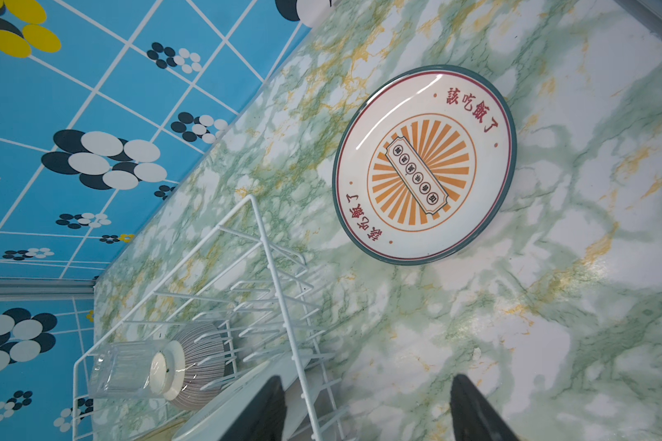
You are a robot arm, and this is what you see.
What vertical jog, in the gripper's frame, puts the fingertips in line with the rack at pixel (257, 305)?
0.189 metres down
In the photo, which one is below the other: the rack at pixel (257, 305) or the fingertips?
the fingertips
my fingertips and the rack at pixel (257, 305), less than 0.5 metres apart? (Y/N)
Y
